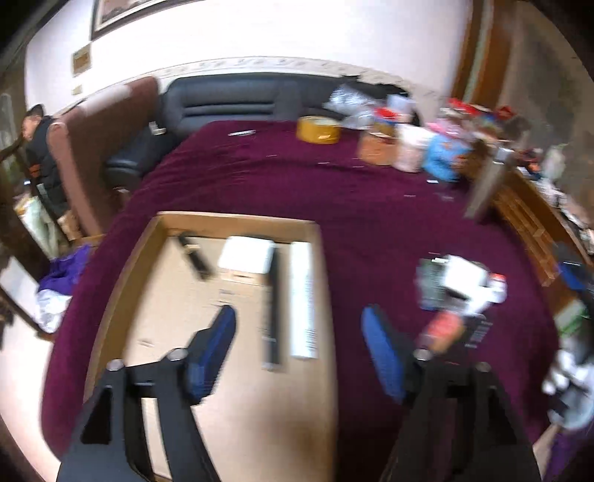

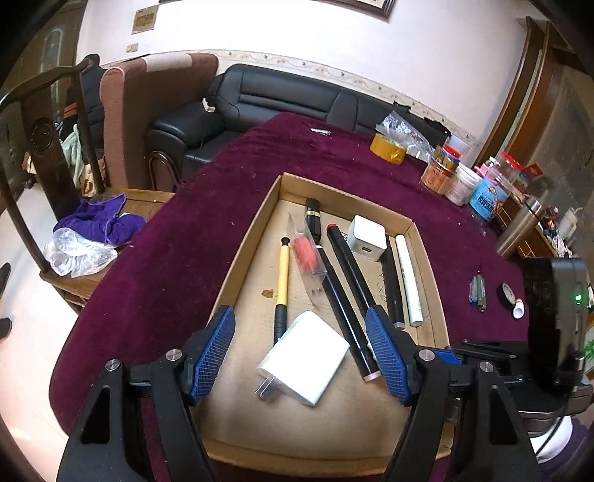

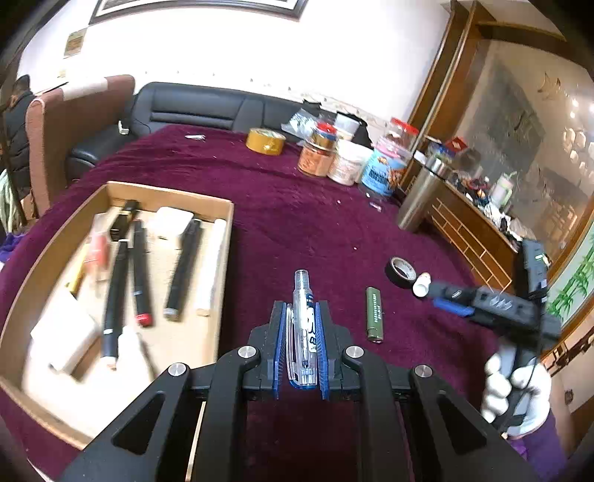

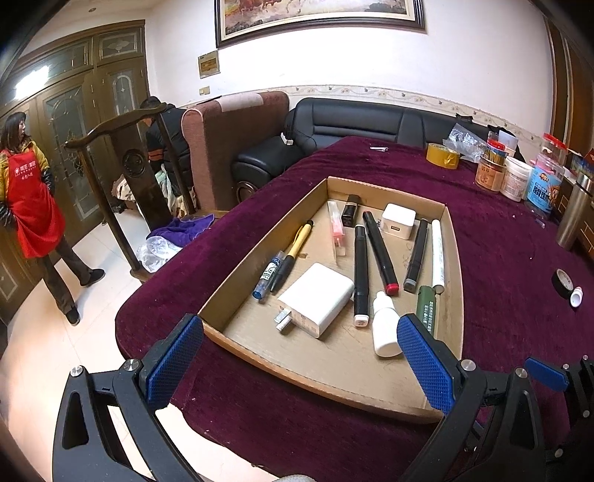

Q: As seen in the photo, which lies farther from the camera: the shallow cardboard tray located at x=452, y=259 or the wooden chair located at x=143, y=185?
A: the wooden chair
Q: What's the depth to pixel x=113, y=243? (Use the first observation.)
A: 24.9 cm
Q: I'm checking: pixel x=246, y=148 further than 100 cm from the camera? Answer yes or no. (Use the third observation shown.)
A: no
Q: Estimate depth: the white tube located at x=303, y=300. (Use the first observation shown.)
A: 22.6 cm
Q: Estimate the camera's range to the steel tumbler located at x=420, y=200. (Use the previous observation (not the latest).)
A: 45.2 cm
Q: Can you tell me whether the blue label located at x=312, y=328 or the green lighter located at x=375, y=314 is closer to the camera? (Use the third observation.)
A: the blue label
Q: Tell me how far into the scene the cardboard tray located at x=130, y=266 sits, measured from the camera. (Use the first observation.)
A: 19.9 cm
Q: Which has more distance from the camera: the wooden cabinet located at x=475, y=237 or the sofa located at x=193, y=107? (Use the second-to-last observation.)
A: the sofa
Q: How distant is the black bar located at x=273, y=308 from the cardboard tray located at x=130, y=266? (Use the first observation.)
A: 16.4 cm
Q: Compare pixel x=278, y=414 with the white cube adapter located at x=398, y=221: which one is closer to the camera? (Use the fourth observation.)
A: pixel x=278, y=414
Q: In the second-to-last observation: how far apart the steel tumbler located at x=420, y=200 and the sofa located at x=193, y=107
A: 142.4 cm
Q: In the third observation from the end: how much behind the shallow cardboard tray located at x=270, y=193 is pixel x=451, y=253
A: 9.6 cm
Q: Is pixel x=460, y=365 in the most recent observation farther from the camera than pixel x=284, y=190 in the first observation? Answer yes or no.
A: no
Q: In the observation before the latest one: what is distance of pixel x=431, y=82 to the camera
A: 114.7 cm
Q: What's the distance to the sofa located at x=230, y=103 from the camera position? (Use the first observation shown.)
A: 116.7 cm
